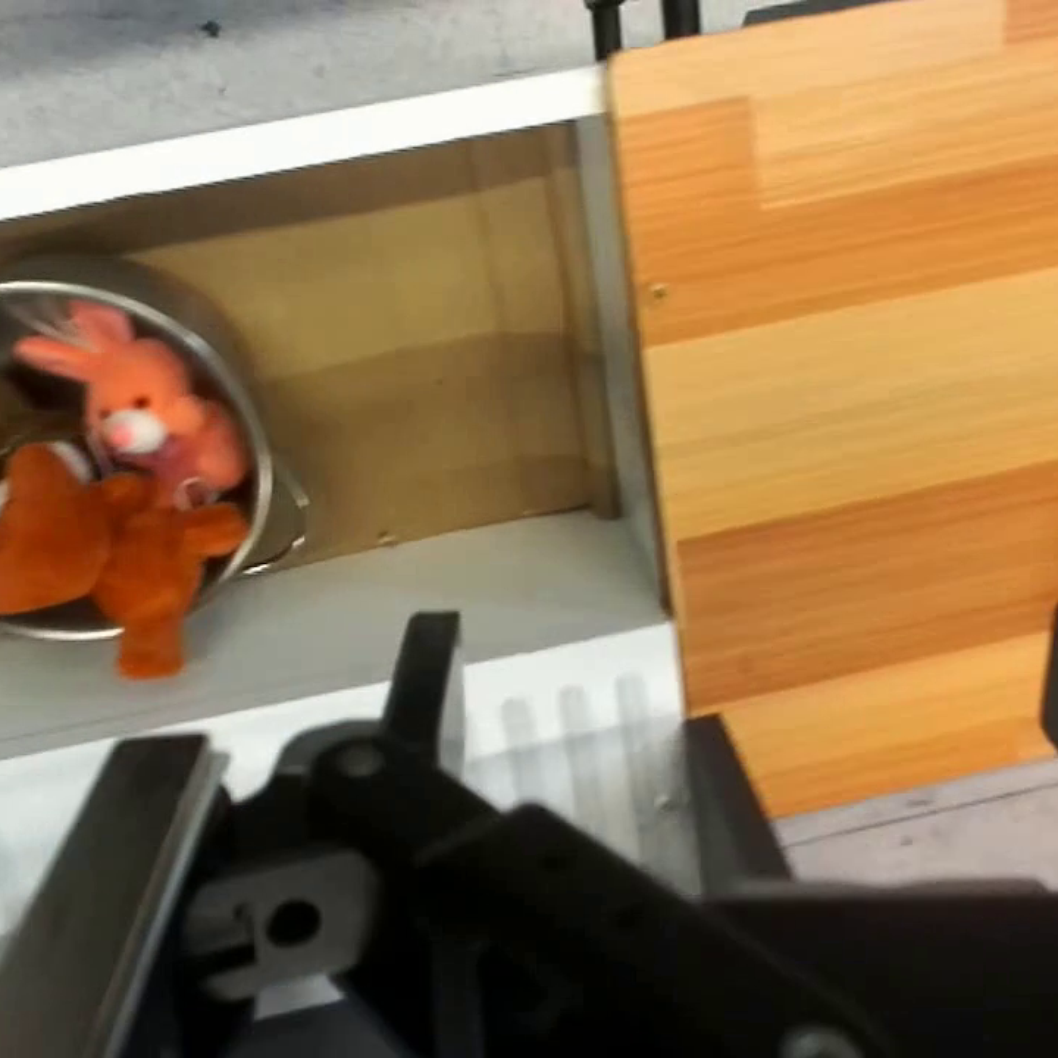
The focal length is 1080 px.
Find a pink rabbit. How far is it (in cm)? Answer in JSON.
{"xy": [162, 431], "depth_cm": 34.3}
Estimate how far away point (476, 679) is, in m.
0.335
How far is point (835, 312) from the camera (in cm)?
30.0
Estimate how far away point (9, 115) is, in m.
0.761
